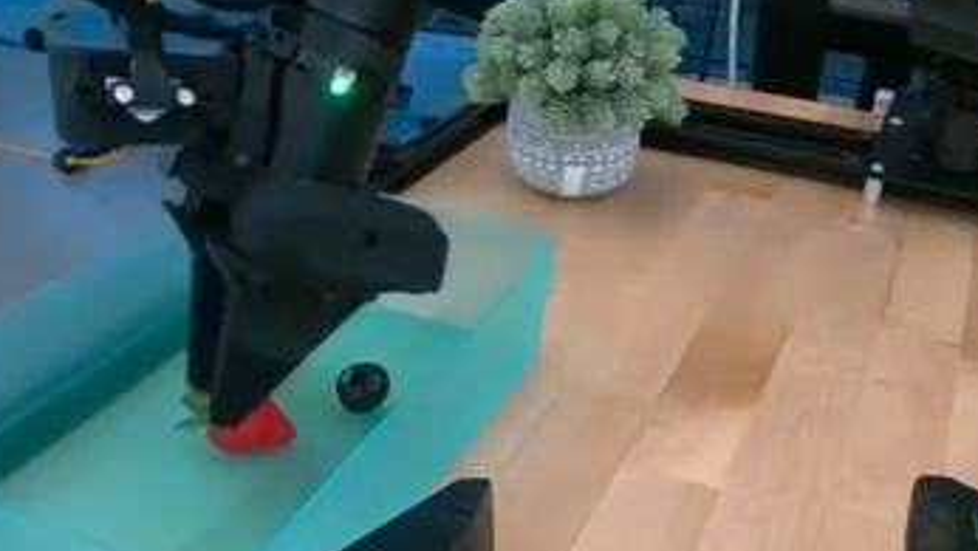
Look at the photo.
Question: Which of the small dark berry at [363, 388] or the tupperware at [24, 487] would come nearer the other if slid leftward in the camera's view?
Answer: the small dark berry

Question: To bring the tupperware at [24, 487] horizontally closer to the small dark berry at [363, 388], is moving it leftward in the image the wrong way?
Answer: yes

